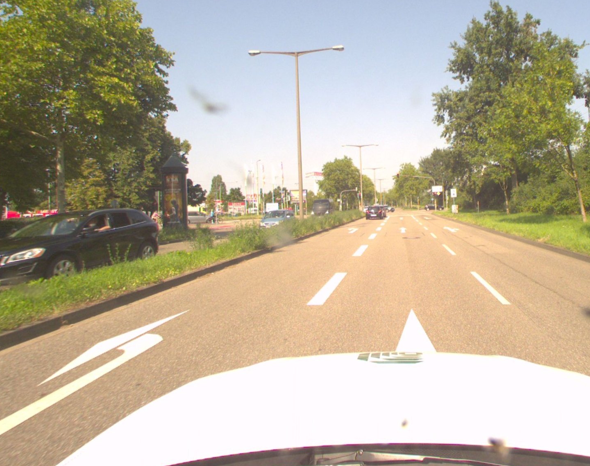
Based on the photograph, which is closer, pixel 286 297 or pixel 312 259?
pixel 286 297

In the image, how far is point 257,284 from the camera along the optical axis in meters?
8.10

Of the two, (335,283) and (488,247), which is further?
(488,247)

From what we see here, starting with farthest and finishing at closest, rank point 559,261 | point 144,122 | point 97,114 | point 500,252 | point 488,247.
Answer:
point 144,122 → point 97,114 → point 488,247 → point 500,252 → point 559,261

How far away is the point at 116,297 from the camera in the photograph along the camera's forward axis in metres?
6.92

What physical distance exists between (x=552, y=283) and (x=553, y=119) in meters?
11.9

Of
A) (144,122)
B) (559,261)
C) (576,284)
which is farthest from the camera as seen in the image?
(144,122)

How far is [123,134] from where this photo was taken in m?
22.5

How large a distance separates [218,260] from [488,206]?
42.4 metres

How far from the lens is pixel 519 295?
589cm

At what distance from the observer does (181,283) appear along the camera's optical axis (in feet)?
28.3

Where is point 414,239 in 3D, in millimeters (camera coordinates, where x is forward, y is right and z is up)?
(16719, 5284, -302)

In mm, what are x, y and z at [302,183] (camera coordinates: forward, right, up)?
(22111, 600, 2708)

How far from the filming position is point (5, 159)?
2584 cm

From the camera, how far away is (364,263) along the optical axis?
10.2 meters

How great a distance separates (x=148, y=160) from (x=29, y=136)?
172ft

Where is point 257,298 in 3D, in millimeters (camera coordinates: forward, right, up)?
(6915, -524, -1052)

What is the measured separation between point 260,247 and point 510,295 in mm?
8686

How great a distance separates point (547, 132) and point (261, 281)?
1410 centimetres

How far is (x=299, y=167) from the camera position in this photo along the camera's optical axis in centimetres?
2195

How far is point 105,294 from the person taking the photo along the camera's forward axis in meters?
7.03

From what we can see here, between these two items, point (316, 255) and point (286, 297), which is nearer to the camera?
point (286, 297)

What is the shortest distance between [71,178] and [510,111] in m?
22.4
